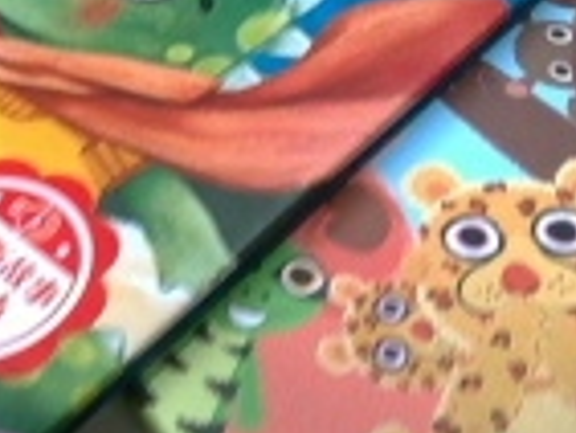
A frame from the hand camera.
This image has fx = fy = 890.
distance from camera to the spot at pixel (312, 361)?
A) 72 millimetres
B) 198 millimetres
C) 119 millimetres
C
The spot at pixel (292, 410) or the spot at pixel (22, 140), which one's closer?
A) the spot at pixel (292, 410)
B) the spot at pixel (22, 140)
A
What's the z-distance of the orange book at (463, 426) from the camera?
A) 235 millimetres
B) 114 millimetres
B
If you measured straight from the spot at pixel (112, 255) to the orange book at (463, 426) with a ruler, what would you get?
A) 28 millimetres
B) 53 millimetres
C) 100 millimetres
B
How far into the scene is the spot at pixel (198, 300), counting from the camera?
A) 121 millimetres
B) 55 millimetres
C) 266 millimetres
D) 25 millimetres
A
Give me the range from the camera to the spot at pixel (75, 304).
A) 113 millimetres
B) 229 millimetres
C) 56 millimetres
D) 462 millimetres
A
